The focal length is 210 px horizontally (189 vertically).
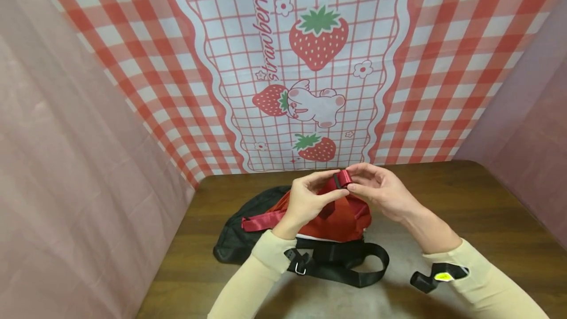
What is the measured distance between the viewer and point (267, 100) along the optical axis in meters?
0.600

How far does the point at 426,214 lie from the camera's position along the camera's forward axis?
0.361 m

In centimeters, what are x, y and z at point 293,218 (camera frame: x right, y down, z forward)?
(2.8, 12.3, 40.3)

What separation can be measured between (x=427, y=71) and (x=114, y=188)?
81.8 centimetres

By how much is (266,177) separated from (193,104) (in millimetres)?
402

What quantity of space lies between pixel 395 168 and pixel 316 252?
44.9cm

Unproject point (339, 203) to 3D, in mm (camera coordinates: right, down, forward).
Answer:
(172, 140, 606)

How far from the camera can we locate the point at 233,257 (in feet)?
1.928

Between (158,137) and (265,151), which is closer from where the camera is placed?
(158,137)

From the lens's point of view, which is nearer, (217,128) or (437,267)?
(437,267)

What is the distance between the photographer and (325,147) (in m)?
0.723

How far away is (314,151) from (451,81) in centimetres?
41.8

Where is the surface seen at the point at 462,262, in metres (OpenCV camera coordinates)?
(0.289, 0.180, 0.338)

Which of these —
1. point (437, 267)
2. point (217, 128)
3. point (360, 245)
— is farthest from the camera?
point (217, 128)

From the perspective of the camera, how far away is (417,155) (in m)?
0.740

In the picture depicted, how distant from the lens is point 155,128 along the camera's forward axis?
0.631 metres

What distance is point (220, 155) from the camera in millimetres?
790

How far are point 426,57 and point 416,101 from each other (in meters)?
0.131

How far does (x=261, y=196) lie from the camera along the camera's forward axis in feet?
2.394

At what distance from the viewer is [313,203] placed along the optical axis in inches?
15.81

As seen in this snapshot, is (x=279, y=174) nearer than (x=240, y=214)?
No

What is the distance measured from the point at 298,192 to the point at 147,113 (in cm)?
49.2

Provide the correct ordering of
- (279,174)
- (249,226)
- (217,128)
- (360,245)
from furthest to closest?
(279,174), (217,128), (249,226), (360,245)
